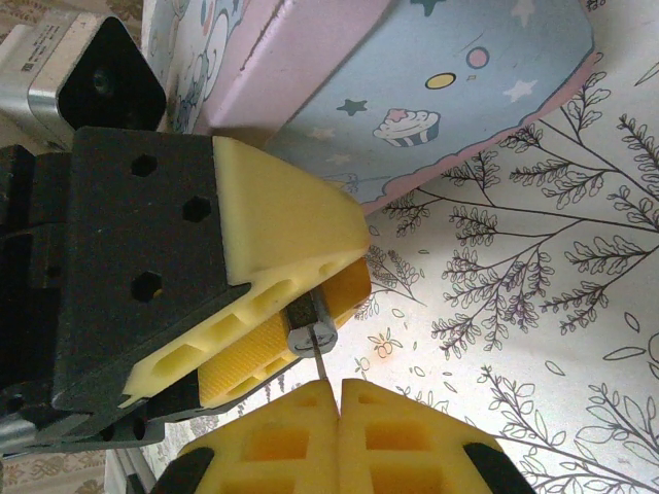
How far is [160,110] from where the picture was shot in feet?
0.530

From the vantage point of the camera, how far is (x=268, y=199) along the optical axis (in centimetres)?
8.5

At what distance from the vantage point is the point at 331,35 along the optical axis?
7.2cm

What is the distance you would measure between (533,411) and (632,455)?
0.024 meters

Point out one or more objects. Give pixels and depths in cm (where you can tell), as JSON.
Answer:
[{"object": "thin dark key", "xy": [320, 366]}, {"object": "small padlock", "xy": [312, 327], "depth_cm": 10.3}]

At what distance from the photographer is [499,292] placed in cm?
12.7

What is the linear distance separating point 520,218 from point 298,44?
8.6 centimetres

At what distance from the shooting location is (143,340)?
0.228ft

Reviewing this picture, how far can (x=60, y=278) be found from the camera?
8.3cm

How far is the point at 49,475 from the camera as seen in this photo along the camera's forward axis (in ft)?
2.080

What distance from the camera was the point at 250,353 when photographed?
0.384 feet

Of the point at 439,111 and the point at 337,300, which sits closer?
the point at 439,111

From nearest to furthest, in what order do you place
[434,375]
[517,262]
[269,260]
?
[269,260]
[517,262]
[434,375]

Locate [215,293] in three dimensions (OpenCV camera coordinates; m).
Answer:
(-0.021, 0.009, 0.073)

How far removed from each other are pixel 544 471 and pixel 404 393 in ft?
0.179

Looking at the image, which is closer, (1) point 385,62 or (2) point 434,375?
(1) point 385,62

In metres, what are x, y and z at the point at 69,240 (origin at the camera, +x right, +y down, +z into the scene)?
(-0.052, -0.001, 0.079)

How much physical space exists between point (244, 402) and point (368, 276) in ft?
0.592
